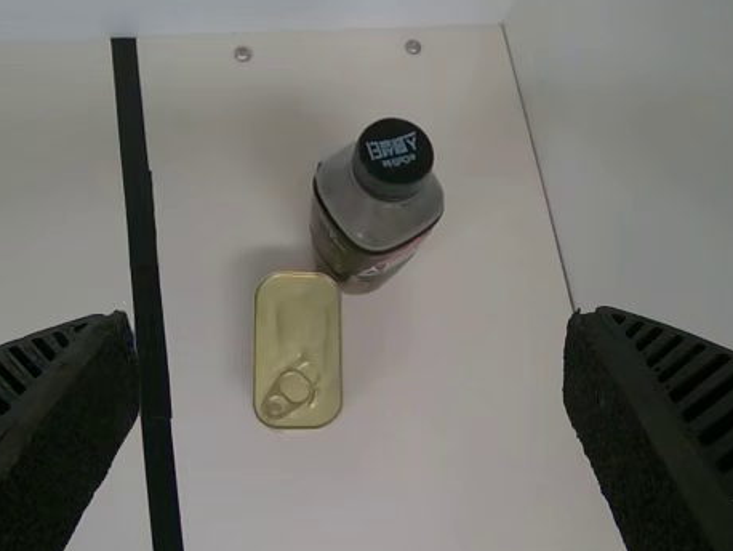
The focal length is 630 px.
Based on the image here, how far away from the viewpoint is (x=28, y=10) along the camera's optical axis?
455mm

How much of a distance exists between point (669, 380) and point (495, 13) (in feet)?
1.670

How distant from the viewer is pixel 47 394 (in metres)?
0.089

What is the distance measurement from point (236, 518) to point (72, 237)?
222mm

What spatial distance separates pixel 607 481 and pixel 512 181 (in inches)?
17.15

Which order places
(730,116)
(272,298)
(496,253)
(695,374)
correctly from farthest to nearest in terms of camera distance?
(496,253) > (272,298) > (730,116) > (695,374)

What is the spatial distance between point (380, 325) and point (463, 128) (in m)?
0.180

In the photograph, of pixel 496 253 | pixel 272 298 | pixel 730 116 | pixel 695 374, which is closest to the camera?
pixel 695 374

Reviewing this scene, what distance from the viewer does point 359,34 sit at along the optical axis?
0.526 meters

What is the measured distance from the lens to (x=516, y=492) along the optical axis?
43.6 cm

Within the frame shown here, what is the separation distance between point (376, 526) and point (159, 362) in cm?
18.3

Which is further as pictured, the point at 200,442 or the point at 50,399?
the point at 200,442

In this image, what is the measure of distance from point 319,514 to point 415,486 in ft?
0.221

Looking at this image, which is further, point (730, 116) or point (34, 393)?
point (730, 116)

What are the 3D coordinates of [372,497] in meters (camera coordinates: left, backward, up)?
(-0.004, -0.422, -0.150)

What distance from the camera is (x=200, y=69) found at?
1.630 ft

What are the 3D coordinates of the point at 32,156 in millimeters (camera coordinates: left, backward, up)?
(238, -460, 85)

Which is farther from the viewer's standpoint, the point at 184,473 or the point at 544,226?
the point at 544,226

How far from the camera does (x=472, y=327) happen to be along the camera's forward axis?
467 millimetres

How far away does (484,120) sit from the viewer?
20.44 inches

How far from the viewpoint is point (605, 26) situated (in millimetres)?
405

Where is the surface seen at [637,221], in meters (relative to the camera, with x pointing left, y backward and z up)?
(-0.175, -0.398, 0.035)

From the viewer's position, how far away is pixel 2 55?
0.479 metres
